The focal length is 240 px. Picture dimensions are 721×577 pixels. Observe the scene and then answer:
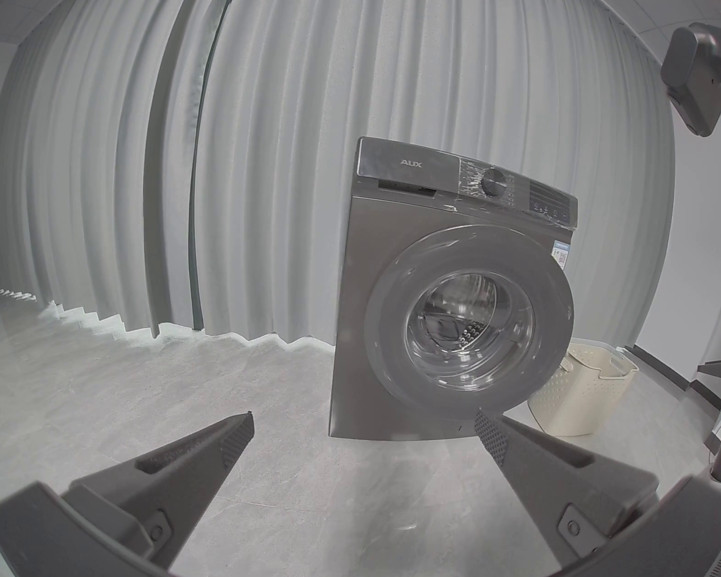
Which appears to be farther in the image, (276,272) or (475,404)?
(276,272)

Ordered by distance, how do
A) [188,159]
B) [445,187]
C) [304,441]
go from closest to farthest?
[445,187] → [304,441] → [188,159]

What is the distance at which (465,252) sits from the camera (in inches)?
17.82

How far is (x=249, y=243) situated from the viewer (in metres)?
1.021

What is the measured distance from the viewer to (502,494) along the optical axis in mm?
509

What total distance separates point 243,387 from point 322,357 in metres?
0.406

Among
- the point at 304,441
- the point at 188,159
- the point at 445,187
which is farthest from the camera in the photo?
the point at 188,159

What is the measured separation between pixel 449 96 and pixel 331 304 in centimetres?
111.6

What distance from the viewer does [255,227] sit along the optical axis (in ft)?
3.327

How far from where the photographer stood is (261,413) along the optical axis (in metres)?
0.751

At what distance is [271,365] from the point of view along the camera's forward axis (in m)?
1.026

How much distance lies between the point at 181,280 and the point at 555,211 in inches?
58.99

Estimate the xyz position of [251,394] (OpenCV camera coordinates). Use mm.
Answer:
(-428, 413, 834)

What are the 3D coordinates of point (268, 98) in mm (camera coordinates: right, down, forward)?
(-395, -833, 833)

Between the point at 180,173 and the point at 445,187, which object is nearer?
the point at 445,187

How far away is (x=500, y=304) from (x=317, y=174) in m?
0.874

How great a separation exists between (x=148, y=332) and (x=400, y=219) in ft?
4.807

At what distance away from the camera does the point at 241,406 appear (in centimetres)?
76.1

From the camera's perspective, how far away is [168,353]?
94.9cm

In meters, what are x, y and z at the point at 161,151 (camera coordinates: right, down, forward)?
(-0.900, -0.631, 0.792)

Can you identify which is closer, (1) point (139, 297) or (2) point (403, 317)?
(2) point (403, 317)

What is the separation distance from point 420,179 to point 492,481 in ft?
2.913

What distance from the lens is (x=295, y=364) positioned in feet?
3.481
